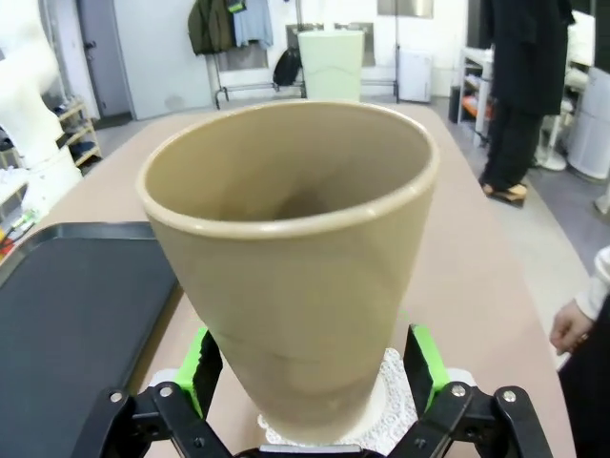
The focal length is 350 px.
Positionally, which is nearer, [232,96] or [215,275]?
[215,275]

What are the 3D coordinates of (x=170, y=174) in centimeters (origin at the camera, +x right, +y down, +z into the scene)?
(-4.1, -1.9, 9.6)

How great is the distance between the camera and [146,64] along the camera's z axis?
343.8cm

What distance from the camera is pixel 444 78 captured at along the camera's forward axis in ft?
11.105

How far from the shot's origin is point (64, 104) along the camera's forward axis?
2497 millimetres

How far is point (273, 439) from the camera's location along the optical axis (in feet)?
0.567

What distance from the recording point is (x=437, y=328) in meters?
0.226

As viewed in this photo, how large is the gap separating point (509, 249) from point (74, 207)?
0.535 meters

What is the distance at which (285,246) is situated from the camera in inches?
2.37

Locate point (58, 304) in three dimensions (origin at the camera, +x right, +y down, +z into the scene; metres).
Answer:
(-0.232, 0.061, 0.259)

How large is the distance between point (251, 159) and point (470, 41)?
406.5cm

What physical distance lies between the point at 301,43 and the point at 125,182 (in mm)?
314

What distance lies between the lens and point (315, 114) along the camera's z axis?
0.383 ft

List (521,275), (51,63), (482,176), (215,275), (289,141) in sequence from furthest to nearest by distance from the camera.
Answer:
(482,176) > (51,63) > (521,275) > (289,141) > (215,275)

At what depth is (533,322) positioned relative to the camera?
21.6 cm

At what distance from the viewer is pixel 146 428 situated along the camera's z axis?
0.087 metres

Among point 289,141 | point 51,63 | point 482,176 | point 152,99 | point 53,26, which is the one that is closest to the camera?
point 289,141

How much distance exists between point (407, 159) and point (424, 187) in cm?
3.5

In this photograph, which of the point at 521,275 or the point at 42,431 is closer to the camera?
the point at 42,431

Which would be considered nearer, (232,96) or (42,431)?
(42,431)

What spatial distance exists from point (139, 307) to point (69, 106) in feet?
10.838

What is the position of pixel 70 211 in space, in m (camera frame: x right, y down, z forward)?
(-0.333, -0.039, 0.404)

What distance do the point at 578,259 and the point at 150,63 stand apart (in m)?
4.436
